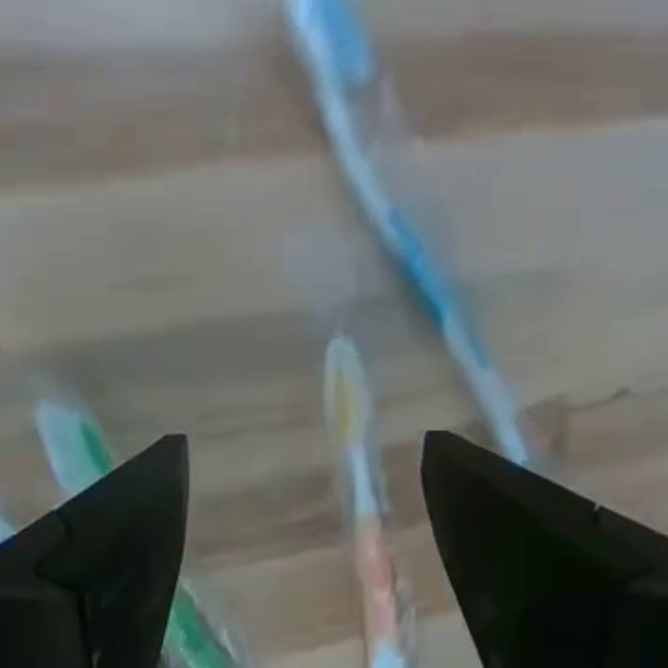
| end effector to the toothbrush at (331, 38) axial | 8 centimetres. |
| fingertip centering move for the toothbrush at (331, 38) | 1 centimetre right, 8 centimetres up. |
